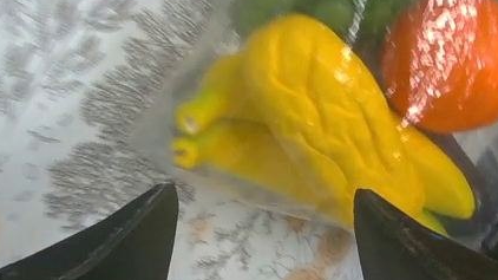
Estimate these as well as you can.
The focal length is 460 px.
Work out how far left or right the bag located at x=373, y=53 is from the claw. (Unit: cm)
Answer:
Right 4.8 cm.
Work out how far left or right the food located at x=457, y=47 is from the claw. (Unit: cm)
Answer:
Right 8.8 cm.
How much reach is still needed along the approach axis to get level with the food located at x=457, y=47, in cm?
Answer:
Roughly 8.8 cm.
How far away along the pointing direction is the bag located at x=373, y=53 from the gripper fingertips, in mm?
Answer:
Roughly 81 mm.
